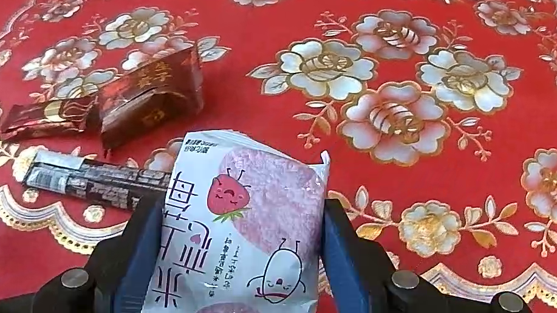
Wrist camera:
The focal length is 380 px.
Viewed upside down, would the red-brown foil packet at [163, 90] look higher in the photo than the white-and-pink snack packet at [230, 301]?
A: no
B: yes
A

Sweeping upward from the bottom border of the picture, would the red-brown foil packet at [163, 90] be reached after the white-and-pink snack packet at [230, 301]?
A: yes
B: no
A

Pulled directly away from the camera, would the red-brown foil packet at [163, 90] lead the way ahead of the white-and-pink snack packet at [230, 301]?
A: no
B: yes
B

